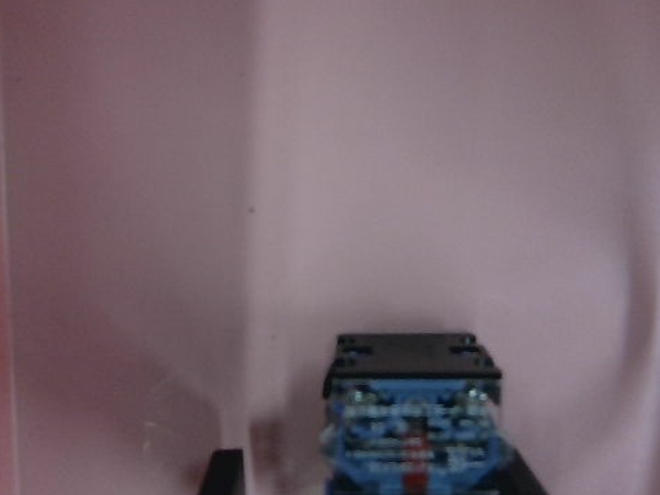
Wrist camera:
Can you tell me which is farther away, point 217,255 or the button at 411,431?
point 217,255
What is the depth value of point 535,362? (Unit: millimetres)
149
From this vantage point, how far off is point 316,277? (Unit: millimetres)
147
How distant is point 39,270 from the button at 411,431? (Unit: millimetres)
92
